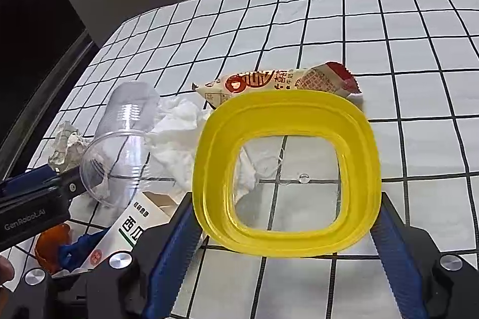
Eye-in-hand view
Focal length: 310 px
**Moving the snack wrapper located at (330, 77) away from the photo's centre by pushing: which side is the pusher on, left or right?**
left

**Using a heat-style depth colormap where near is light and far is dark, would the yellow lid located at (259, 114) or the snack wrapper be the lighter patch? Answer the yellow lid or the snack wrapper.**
the yellow lid

